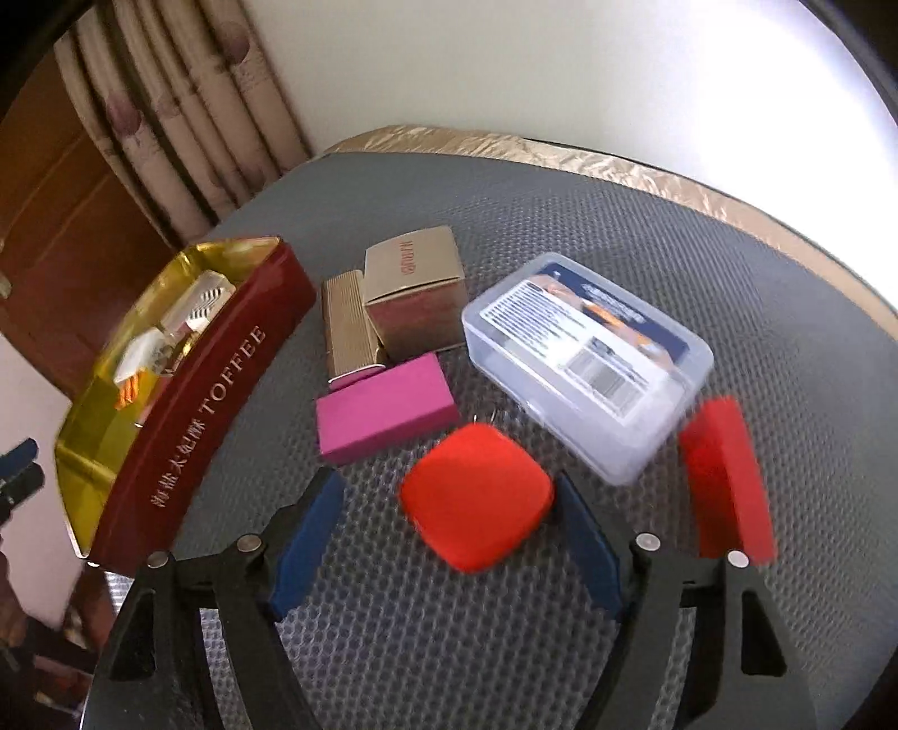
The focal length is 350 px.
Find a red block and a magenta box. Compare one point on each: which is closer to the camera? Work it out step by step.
Red block: at (478, 492), depth ≈ 11.3 cm
Magenta box: at (407, 401), depth ≈ 14.7 cm
Compare the depths: 11.3 < 14.7
Closer to the camera: red block
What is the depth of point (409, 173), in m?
0.326
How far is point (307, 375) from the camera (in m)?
0.190
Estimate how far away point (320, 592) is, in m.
0.122
